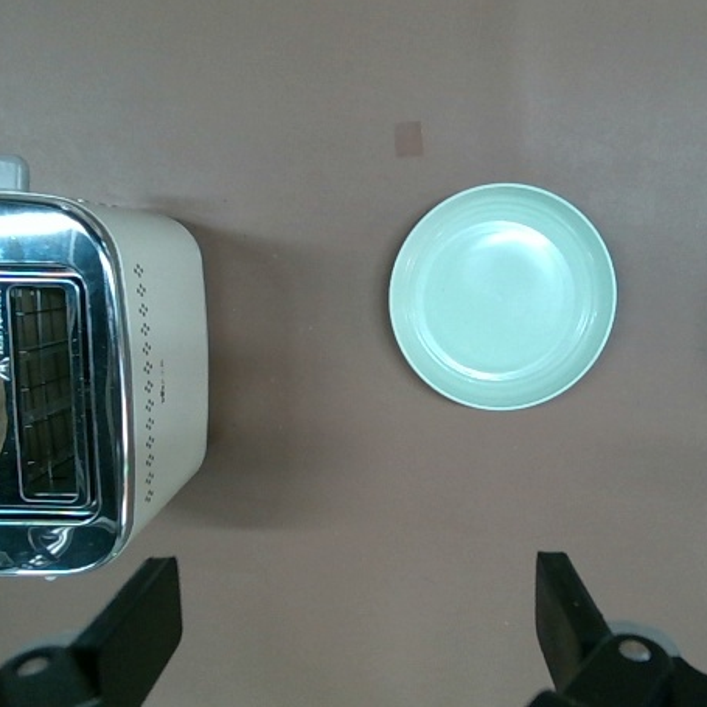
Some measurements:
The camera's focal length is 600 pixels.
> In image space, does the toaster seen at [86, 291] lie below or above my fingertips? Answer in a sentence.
In the 2D image, the toaster seen at [86, 291] is above the fingertips.
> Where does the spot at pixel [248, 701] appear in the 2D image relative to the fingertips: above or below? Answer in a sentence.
The spot at pixel [248, 701] appears below the fingertips in the 2D image.
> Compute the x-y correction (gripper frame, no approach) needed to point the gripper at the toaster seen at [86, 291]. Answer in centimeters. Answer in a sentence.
Aligning the claw with the toaster seen at [86, 291] in the end effector's frame takes 18.3 cm left and 7.4 cm up.
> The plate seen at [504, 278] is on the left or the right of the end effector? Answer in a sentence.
To line up with the plate seen at [504, 278], the gripper must shift right.
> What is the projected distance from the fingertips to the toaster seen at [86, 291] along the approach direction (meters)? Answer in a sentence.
Ignoring sideways offset, the toaster seen at [86, 291] is ahead of the fingertips along the approach axis by 0.211 m.
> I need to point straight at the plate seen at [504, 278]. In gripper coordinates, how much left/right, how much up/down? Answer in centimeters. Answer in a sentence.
The in-plane displacement from the gripper axis to the plate seen at [504, 278] amounts to 10.4 cm right and 8.4 cm up.
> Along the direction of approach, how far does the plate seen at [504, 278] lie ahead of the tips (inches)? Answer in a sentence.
To be level with the plate seen at [504, 278], the gripper must still advance 15.2 in.
